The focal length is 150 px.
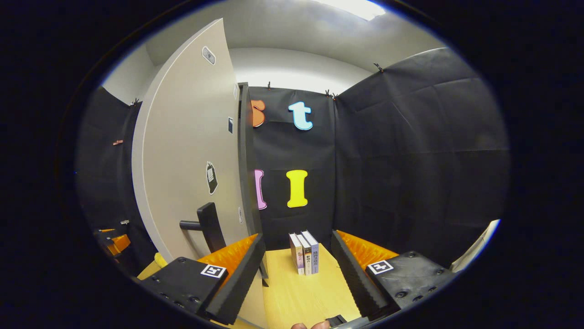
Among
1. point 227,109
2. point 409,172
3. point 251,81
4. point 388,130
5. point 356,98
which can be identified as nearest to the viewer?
point 227,109

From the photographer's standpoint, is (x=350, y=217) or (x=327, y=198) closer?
(x=350, y=217)

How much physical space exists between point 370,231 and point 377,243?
10.4cm

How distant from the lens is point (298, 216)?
102.3cm

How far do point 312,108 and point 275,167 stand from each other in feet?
2.063

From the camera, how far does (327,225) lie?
108.6cm

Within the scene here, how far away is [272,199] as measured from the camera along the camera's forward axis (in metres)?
0.973

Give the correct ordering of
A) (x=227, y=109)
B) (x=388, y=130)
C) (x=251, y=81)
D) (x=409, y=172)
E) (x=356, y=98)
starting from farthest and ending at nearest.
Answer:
(x=251, y=81) > (x=356, y=98) > (x=388, y=130) > (x=409, y=172) > (x=227, y=109)

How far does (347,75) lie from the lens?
4.201ft

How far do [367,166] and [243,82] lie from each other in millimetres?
814

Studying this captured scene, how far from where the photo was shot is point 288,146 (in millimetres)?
1015

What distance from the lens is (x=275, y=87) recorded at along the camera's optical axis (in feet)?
3.307

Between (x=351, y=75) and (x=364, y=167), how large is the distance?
1.346 m

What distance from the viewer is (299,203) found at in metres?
1.028

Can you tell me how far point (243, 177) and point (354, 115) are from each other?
88.8 centimetres

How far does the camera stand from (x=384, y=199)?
0.669 m

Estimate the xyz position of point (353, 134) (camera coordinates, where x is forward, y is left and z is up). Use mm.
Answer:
(929, -425, 263)

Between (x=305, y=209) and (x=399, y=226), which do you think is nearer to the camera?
(x=399, y=226)

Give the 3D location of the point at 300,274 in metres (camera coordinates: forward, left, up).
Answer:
(0.545, -0.040, -0.601)

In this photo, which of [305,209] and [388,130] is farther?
[305,209]

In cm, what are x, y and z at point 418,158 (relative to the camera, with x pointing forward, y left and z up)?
(47.4, -56.0, 4.9)

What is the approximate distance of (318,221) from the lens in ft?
3.495

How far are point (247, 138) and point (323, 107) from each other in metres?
0.925
